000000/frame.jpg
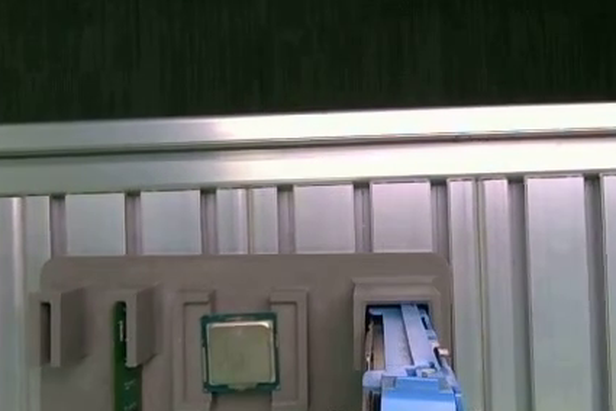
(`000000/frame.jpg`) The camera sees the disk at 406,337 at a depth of 207 mm.
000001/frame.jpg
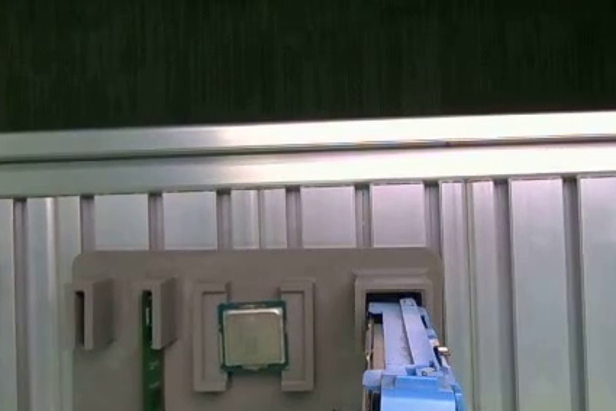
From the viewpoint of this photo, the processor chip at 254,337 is 307 mm away.
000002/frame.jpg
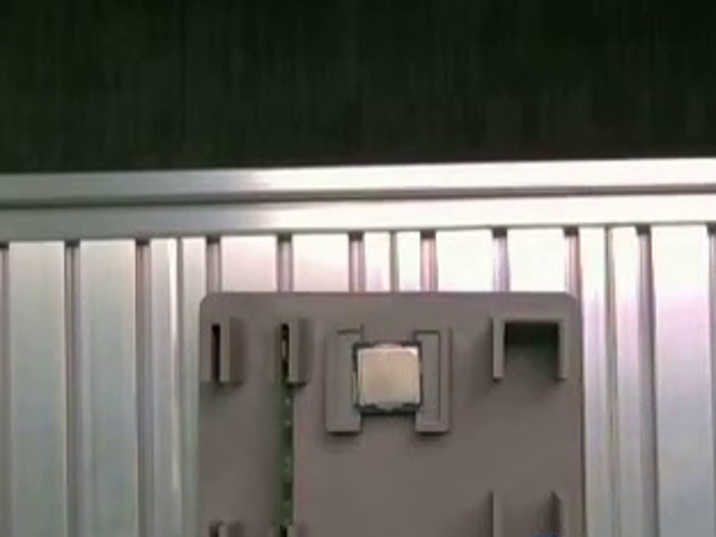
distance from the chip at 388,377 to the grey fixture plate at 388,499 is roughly 66 mm
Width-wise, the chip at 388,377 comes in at 35 mm.
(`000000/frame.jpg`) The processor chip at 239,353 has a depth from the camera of 274 mm.
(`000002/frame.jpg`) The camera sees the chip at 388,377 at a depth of 479 mm.
